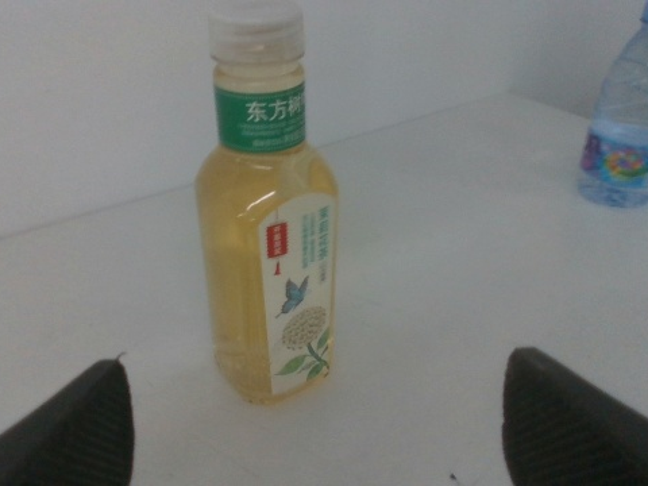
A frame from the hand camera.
Measured in 3D, the distance from the bottle near [266, 215] to the spot at pixel [366, 300] is 16 cm.
Relative to the camera, the bottle near [266, 215] sits at a depth of 27 cm.
From where the picture was taken, the spot at pixel [19, 361] is about 36 cm away.
The estimated depth of the spot at pixel [249, 108] from the camera is 26 cm.
Of the pair the spot at pixel [370, 195] and the spot at pixel [527, 359], the one farther out is the spot at pixel [370, 195].
The distance of the spot at pixel [19, 361] from the spot at pixel [181, 451] is about 13 cm.
The range from the camera to the spot at pixel [181, 451] is 31 cm.
